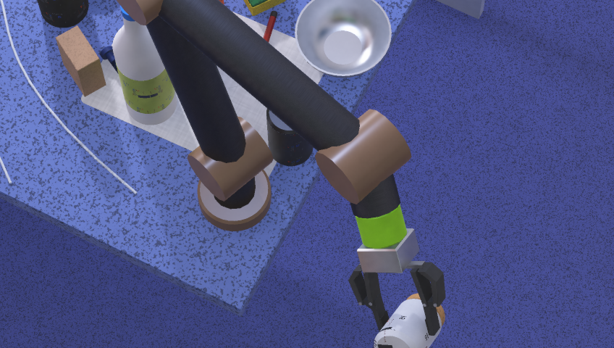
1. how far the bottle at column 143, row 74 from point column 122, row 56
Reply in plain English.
A straight line from the bottle at column 143, row 74 to point column 122, row 56 would be 0.04 m long.
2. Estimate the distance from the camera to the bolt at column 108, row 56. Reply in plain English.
The distance from the camera to the bolt at column 108, row 56 is 2.64 m.
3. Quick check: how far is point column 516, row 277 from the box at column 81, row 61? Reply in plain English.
Going straight from point column 516, row 277 to the box at column 81, row 61 covers 0.99 m.
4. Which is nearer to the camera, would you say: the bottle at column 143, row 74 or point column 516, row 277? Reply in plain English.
For the bottle at column 143, row 74 versus point column 516, row 277, closer to the camera is the bottle at column 143, row 74.
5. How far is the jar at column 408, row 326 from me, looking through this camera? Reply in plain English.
From the viewpoint of this photo, the jar at column 408, row 326 is 2.23 m away.
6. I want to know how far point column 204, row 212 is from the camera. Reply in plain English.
The scene depth at point column 204, row 212 is 2.53 m.
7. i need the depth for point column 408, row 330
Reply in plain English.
Point column 408, row 330 is at a depth of 2.23 m.
